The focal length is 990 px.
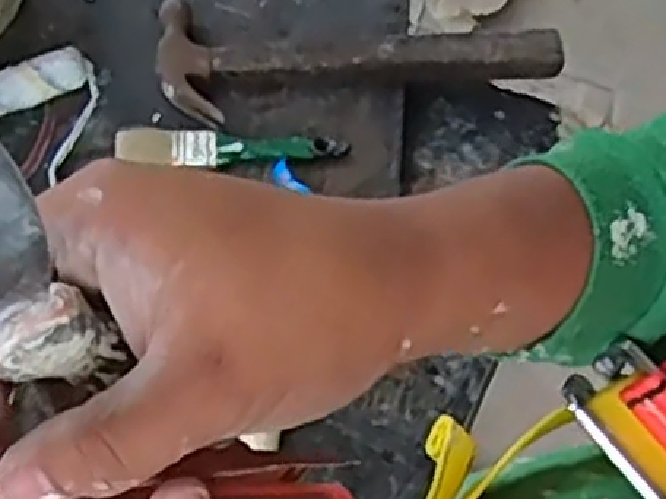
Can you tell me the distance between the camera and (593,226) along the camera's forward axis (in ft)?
1.018

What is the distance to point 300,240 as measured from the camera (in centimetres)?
26.2

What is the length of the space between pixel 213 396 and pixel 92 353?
0.129 ft

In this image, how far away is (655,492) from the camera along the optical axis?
13.80 inches

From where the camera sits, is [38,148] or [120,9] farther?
[120,9]

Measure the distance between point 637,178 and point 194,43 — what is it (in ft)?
1.871

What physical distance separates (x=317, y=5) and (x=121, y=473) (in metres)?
0.711

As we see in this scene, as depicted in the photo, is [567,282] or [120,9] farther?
[120,9]

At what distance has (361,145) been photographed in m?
0.817

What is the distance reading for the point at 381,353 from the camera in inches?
10.60

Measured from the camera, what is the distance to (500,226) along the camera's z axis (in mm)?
291

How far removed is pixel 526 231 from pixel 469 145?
1.866 ft

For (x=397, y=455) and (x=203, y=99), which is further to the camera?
(x=203, y=99)

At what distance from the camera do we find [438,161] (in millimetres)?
850

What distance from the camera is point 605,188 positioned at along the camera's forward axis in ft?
1.047

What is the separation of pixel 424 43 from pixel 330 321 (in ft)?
2.072

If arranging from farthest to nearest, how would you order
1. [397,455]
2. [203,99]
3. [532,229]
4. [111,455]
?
[203,99] → [397,455] → [532,229] → [111,455]

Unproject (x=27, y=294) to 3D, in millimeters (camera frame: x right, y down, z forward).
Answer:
(-75, 11, 239)

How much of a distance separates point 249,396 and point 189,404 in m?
0.015

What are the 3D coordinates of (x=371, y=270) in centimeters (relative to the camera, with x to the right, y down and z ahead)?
(1.0, 0.6, 26.4)

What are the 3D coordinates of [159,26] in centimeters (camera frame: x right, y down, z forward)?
(-15.0, -19.4, 85.2)

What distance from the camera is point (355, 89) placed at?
0.845m

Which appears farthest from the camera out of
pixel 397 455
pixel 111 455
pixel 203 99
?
pixel 203 99
